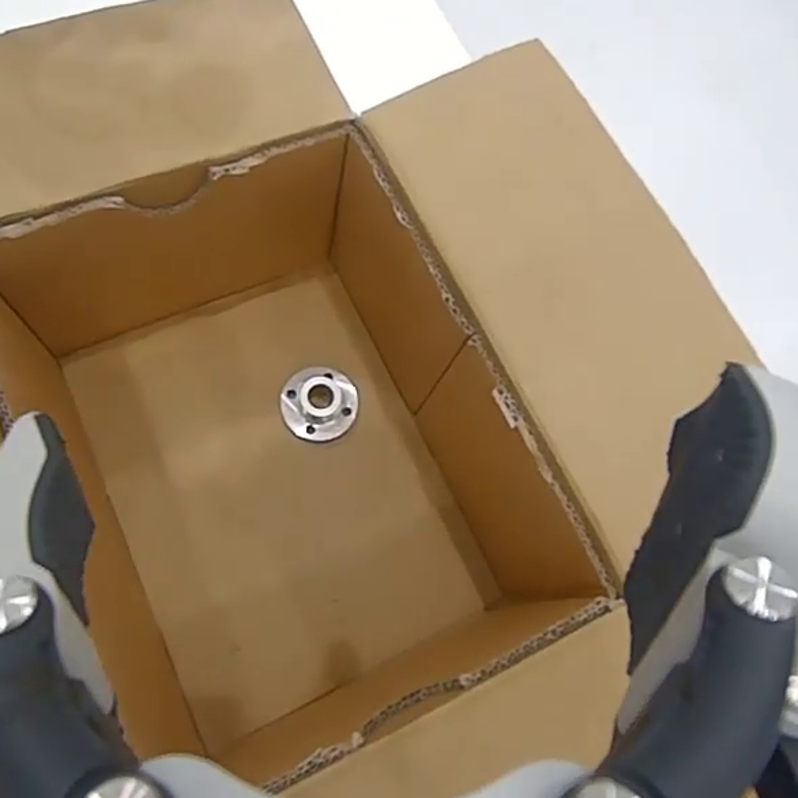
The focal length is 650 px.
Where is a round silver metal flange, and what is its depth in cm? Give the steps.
Position in the image: (319, 401)
Opposite edges: (279, 404), (358, 404)
Apparent span = 358 - 279 = 79 px
Actual span: about 5.7 cm
Distance = focal length * actual span / apparent span = 650 * 5.7 / 79 = 46.9 cm
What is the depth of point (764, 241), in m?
1.382
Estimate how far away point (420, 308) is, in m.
0.395
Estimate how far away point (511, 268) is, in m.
0.347
